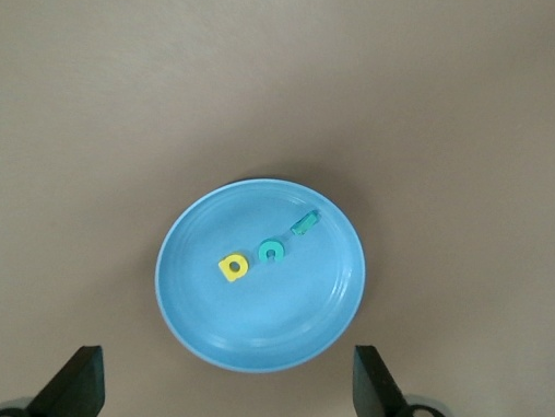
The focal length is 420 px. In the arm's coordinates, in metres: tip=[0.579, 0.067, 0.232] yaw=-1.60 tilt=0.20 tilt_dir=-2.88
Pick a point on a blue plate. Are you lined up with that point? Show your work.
Blue plate: pixel (267, 321)
Going straight down, the gripper lands at: (229, 192)
Gap right in the image ≈ 0.032 m
Gap up in the image ≈ -0.137 m
Image right, in the arm's axes = (cos(yaw), sin(yaw)) = (cos(-1.60), sin(-1.60)) = (-0.029, -1.000)
Image up, in the arm's axes = (-sin(yaw), cos(yaw)) = (1.000, -0.029)
Move = gap right × image right + gap up × image up = 0.032 × (-0.029, -1.000) + (-0.137) × (1.000, -0.029) = (-0.138, -0.028) m
New position = tip + move = (0.579, 0.067) + (-0.138, -0.028) = (0.441, 0.039) m
Distance to move = √((-0.138)² + (-0.028)²) = 0.141 m
Lined up (within 0.02 m)? 0.141 ≥ 0.02, so no
